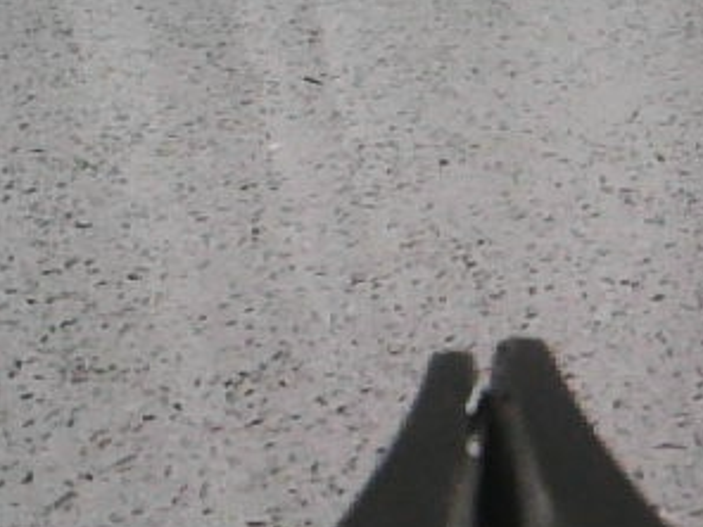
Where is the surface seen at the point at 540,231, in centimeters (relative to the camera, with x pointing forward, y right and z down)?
(25.4, 4.1, -0.7)

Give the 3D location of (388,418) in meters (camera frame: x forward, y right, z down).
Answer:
(0.216, 0.007, 0.028)

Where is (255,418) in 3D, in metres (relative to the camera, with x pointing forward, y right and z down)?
(0.220, -0.017, 0.028)

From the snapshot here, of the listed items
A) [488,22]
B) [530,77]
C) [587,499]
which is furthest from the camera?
[488,22]

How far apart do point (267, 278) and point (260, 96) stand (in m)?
0.080

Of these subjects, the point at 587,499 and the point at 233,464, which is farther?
the point at 233,464

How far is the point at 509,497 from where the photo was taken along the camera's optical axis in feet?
0.300

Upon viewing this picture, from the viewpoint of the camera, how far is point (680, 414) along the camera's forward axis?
0.681 feet

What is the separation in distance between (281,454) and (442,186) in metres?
0.086

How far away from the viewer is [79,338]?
24.3 centimetres

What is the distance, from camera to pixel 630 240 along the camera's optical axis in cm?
24.9

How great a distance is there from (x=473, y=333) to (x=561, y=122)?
83 millimetres

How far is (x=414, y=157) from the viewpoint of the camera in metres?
0.284

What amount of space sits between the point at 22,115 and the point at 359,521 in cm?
25.7

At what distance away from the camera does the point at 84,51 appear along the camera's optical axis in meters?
0.348

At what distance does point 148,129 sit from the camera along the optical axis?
1.008 ft

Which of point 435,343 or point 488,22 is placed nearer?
point 435,343

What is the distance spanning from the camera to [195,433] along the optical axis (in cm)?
21.9

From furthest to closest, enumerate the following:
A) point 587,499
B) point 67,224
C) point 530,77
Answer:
point 530,77
point 67,224
point 587,499

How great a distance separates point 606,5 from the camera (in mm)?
343

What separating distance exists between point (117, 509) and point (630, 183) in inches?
5.18

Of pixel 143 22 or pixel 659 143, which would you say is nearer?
pixel 659 143
